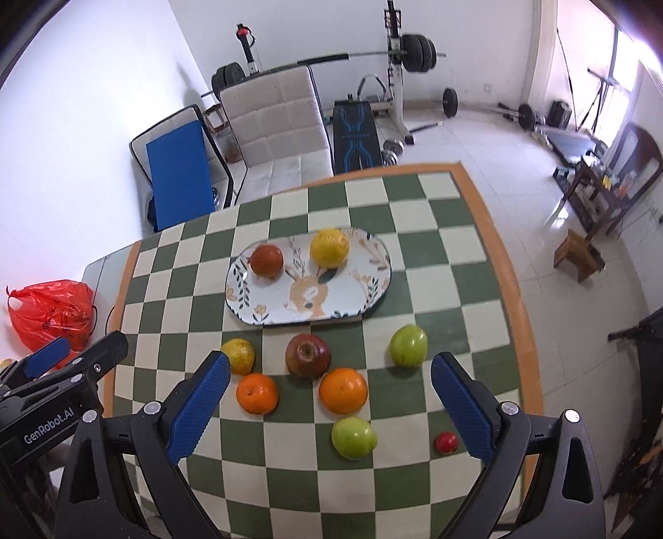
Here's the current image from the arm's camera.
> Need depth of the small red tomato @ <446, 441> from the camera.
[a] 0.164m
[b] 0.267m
b
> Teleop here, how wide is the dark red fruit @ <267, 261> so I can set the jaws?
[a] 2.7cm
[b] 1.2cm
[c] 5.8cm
c
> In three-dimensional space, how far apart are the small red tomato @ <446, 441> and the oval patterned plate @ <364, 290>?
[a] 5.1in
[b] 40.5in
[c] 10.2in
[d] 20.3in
c
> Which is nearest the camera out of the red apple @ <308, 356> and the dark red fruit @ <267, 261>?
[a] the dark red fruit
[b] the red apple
b
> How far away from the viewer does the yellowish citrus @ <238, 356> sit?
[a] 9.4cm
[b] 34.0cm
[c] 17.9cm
b
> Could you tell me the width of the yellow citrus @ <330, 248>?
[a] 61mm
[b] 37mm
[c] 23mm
a
